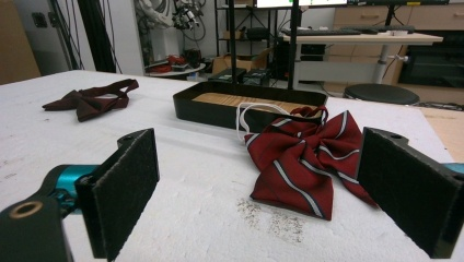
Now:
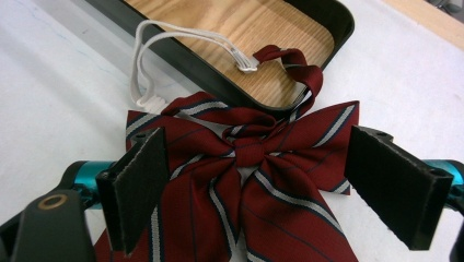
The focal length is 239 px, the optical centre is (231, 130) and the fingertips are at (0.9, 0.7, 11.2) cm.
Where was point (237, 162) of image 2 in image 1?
[308, 144]
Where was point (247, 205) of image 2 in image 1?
[324, 160]
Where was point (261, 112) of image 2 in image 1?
[307, 123]
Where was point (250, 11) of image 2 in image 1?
[274, 102]
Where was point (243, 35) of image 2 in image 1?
[279, 105]
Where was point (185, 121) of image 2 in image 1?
[274, 133]
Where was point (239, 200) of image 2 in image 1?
[318, 160]
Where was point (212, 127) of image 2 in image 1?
[288, 133]
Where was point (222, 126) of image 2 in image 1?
[293, 132]
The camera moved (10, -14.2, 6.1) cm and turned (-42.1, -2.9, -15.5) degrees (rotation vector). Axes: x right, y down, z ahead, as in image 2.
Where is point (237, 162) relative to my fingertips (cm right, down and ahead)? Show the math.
In image 1: (308, 144)
Lens distortion: small
Corrected for the turn = (308, 144) rotated by (42.1, 2.9, 15.5) degrees = (362, -29)
Parallax in y = -29 - 162 = -191 px
Pixels from centre = -29 - 130 = -159 px
Depth = (focal length * move down - pixels from centre * move ahead) / parallax = (239 * (-14.2) - (-159) * 6.1) / (-191) = (-3393.8 - (-969.9)) / (-191) = -2423.9 / (-191) = 12.7 cm
Right of the camera = (x - centre x) * depth / focal length = (237 - 231) * 12.7 / 239 = 0.3 cm
Down from the camera = (y - centre y) * depth / focal length = (162 - 130) * 12.7 / 239 = 1.7 cm
Offset = (right, down, depth) - fingertips = (0.3, 1.7, 12.7) - (0.9, 0.7, 11.2) = (-0.6, 1.0, 1.5) cm
Would the fingertips close on that exact spot? maybe
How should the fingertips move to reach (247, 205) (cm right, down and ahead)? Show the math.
In image 1: (324, 160)
Lens distortion: small
Corrected for the turn = (324, 160) rotated by (42.1, 2.9, 15.5) degrees = (369, -1)
Parallax in y = -1 - 205 = -206 px
Pixels from centre = -1 - 130 = -131 px
Depth = (focal length * move down - pixels from centre * move ahead) / parallax = (239 * (-14.2) - (-131) * 6.1) / (-206) = (-3393.8 - (-799.1)) / (-206) = -2594.7 / (-206) = 12.6 cm
Right of the camera = (x - centre x) * depth / focal length = (247 - 231) * 12.6 / 239 = 0.8 cm
Down from the camera = (y - centre y) * depth / focal length = (205 - 130) * 12.6 / 239 = 4.0 cm
Offset = (right, down, depth) - fingertips = (0.8, 4.0, 12.6) - (0.9, 0.7, 11.2) = (-0.1, 3.3, 1.4) cm
Would the fingertips close on that exact spot? no
